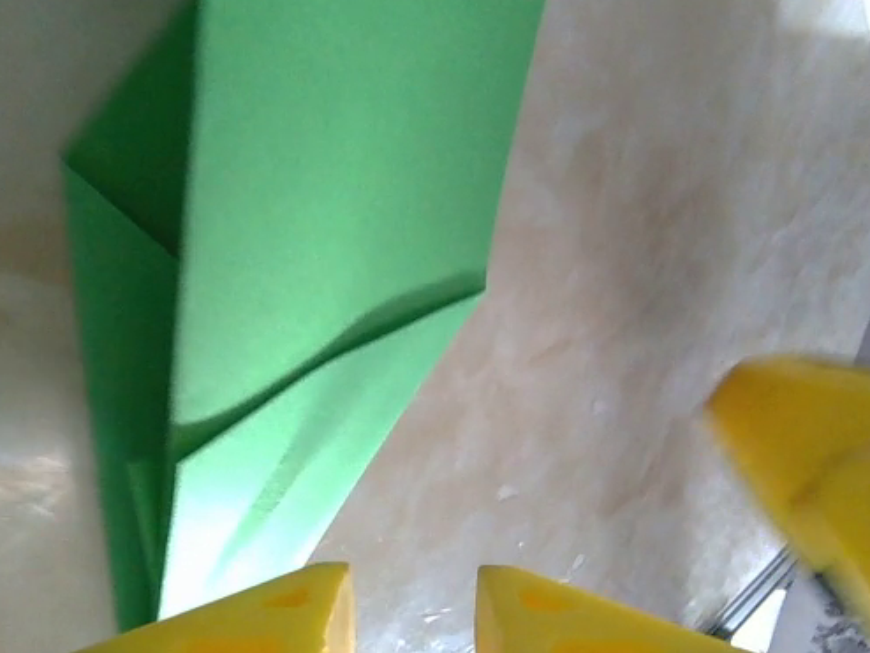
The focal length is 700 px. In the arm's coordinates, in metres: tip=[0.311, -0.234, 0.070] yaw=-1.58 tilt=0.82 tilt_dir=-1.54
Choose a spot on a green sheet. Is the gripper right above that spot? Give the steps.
Green sheet: at (270, 305)
Going straight down, the gripper lands at: (240, 476)
Gap right in the picture ≈ 0.009 m
Gap up in the picture ≈ 0.029 m
Picture right, in the arm's axes = (cos(yaw), sin(yaw)) = (cos(-1.58), sin(-1.58)) = (-0.009, -1.000)
Picture up, in the arm's axes = (-sin(yaw), cos(yaw)) = (1.000, -0.009)
Move = gap right × picture right + gap up × picture up = 0.009 × (-0.009, -1.000) + 0.029 × (1.000, -0.009) = (0.029, -0.009) m
New position = tip + move = (0.311, -0.234) + (0.029, -0.009) = (0.340, -0.243) m
Distance to move = √(0.029² + (-0.009)²) = 0.030 m
Lined up (within 0.02 m)? 0.030 ≥ 0.02, so no
